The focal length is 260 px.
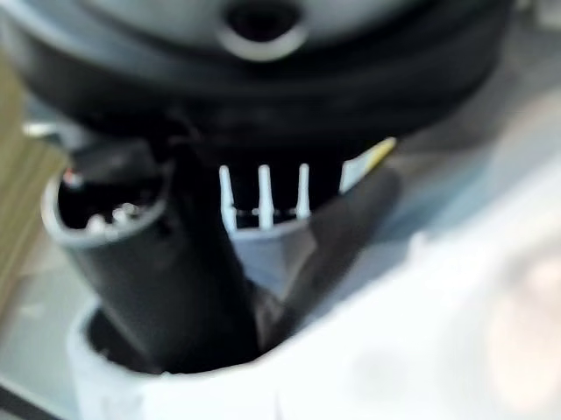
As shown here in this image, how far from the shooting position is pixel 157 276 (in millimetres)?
65

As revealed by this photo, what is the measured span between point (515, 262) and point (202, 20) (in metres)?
0.091

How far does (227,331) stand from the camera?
8.5 centimetres

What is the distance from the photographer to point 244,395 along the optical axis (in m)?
0.067

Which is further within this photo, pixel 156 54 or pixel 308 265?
pixel 308 265

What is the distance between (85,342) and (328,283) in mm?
83

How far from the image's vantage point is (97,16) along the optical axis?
3.9cm

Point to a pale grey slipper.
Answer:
[394,332]

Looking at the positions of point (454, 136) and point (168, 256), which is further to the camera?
point (454, 136)

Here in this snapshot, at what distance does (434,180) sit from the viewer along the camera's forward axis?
9.5cm

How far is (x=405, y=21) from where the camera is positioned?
0.042 meters

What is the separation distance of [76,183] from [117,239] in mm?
19

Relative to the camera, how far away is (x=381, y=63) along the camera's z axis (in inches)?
1.81

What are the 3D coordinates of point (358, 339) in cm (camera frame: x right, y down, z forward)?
(2.2, 3.2, 7.0)

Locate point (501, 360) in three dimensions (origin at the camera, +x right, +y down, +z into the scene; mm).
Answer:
(53, 33, 61)

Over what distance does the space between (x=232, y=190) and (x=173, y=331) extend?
6.4 centimetres

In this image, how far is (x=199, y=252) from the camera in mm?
69

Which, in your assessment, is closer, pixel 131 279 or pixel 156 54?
pixel 156 54
